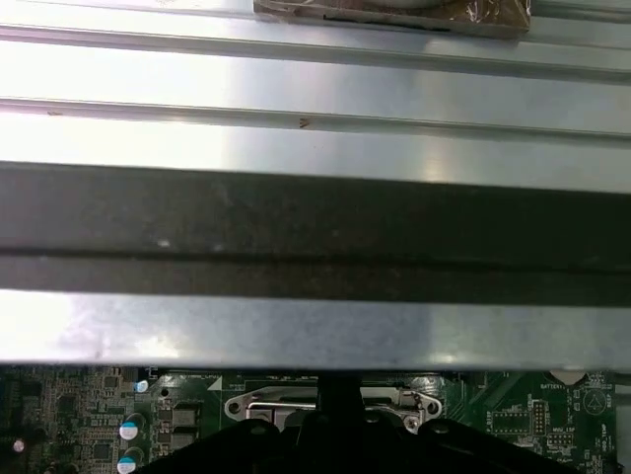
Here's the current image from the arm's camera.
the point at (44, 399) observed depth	17 cm
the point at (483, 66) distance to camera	23 cm
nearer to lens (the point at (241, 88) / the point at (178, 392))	the point at (178, 392)
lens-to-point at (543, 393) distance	19 cm
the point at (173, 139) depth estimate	22 cm
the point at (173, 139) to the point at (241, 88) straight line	5 cm
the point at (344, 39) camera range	22 cm
